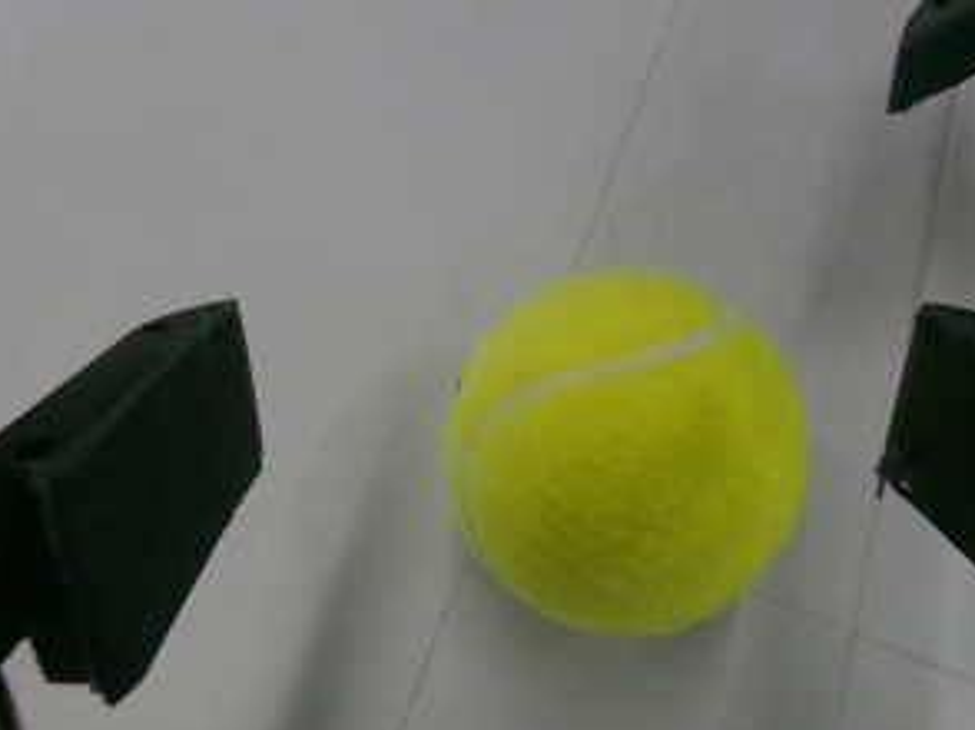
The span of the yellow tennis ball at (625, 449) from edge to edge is 6.0 centimetres.
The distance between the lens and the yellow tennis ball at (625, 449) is 10.6 centimetres.
